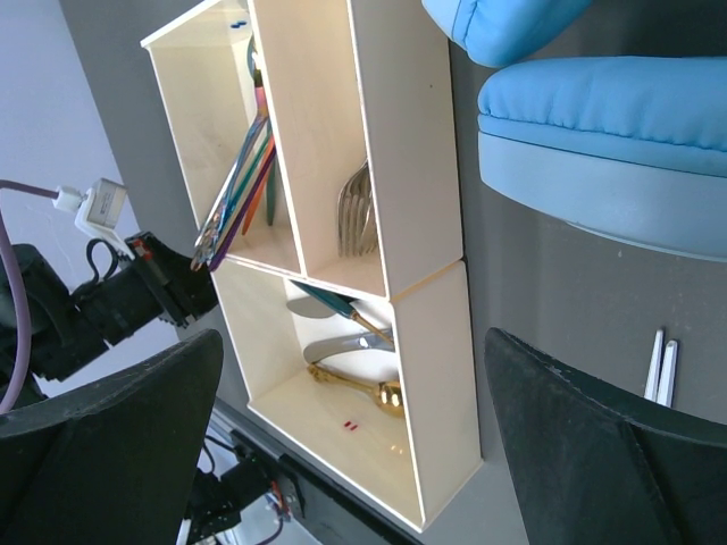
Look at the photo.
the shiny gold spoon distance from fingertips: 23 centimetres.
